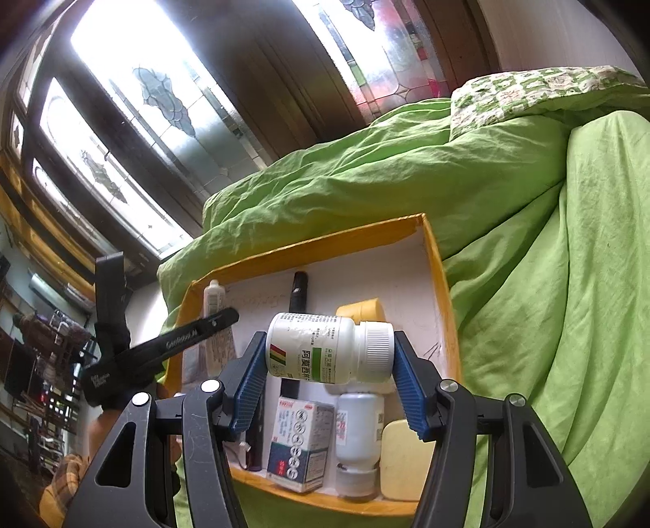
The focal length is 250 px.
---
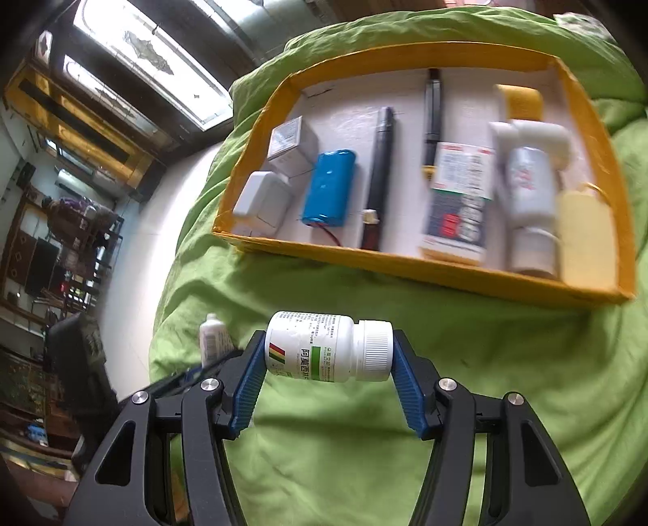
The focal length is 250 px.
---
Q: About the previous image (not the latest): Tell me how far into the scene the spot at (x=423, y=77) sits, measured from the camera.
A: 614 mm.
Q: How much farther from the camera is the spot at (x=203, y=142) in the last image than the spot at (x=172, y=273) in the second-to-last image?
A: 1221 mm.
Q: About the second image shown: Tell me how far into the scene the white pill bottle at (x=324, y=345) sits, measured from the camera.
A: 101 mm.
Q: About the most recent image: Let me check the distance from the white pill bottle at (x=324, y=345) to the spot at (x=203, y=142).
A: 2061 mm.
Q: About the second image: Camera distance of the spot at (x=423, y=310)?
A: 140 mm.
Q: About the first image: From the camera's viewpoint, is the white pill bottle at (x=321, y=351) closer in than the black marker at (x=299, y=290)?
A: Yes.
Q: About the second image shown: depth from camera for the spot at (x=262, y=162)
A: 241 mm.
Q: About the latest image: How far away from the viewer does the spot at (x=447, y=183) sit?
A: 120 mm.
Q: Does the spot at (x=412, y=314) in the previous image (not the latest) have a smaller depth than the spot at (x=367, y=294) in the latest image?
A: No.
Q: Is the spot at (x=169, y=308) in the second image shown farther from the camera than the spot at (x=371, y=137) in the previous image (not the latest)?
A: No.
